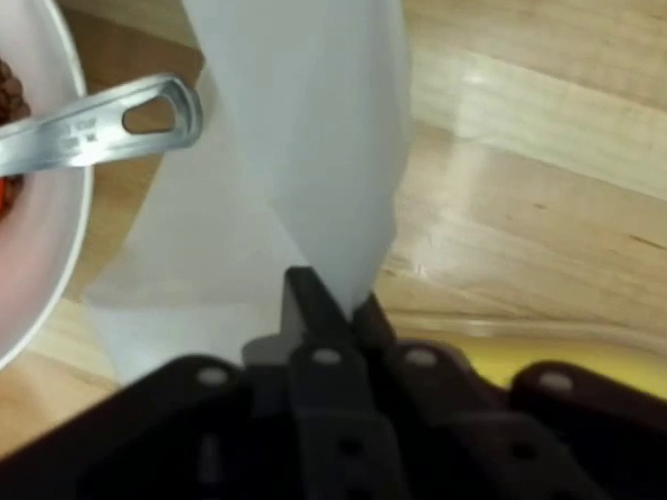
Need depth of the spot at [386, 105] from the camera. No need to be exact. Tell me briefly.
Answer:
I'd say 0.17 meters.
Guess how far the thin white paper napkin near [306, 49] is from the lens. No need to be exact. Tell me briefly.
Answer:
I'd say 0.17 meters.
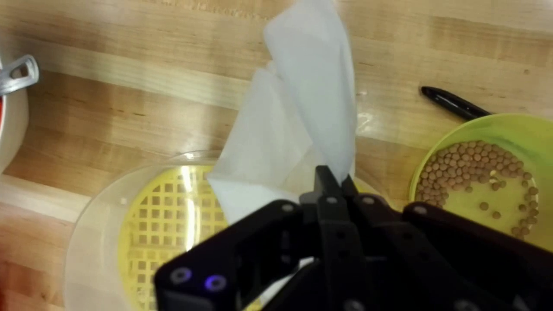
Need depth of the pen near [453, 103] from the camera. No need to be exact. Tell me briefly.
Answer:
I'd say 0.24 meters.
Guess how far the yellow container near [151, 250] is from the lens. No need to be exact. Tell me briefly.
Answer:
I'd say 0.27 meters.
